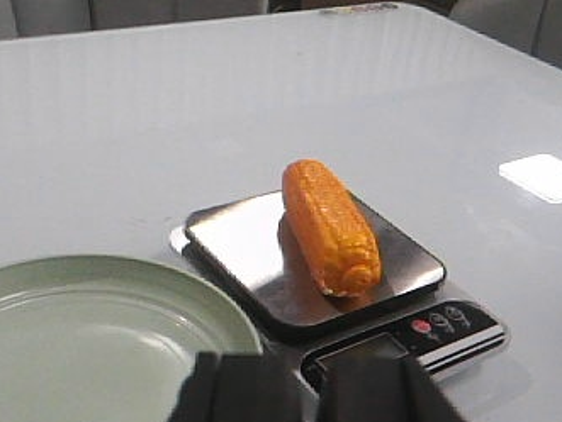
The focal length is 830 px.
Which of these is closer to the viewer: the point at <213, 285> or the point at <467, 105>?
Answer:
The point at <213, 285>.
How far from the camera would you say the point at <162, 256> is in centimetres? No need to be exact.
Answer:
59 centimetres.
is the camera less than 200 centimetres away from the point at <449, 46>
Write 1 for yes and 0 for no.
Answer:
1
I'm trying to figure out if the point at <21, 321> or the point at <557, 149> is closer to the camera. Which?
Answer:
The point at <21, 321>.
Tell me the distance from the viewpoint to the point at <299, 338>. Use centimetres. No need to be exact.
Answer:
48 centimetres.
